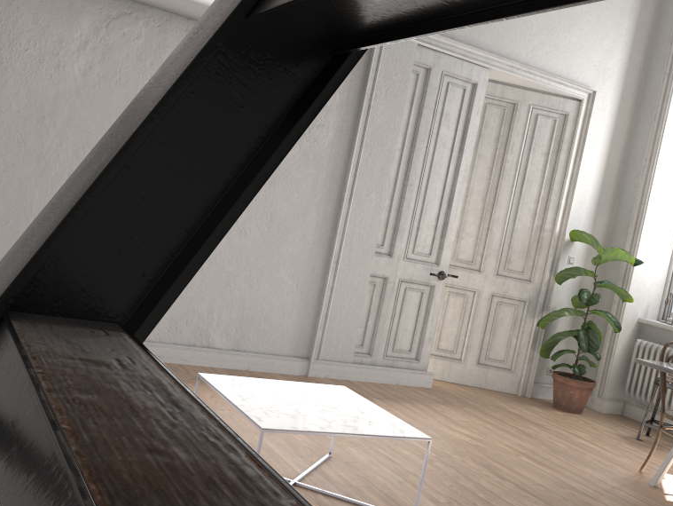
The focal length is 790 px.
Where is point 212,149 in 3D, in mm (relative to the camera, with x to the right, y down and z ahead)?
(-76, -63, 480)

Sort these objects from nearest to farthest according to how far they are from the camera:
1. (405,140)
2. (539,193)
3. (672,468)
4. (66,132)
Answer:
1. (66,132)
2. (672,468)
3. (405,140)
4. (539,193)

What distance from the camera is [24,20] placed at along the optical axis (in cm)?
505

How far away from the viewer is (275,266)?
6.10m

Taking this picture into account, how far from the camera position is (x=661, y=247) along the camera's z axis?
297 inches

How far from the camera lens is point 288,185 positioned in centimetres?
606

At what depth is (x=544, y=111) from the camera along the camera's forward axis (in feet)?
24.0

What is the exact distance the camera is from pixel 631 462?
564cm

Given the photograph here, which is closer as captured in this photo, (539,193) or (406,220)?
(406,220)

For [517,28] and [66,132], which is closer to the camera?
[66,132]

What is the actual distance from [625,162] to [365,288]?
305 centimetres

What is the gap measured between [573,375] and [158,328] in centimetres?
381

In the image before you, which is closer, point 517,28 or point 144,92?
point 144,92

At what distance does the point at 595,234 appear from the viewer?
7.62m

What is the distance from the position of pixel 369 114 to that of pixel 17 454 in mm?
6153

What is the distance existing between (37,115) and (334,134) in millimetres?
2214

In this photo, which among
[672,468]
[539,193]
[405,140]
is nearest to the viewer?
[672,468]

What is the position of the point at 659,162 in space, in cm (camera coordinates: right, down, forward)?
(300, -84, 737)

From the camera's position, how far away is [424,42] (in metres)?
6.45

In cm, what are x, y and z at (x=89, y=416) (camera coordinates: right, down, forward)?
(-9, 6, 28)

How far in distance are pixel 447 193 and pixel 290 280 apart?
5.36 ft

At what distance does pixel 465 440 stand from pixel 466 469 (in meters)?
0.68

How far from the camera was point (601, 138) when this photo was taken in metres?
7.50
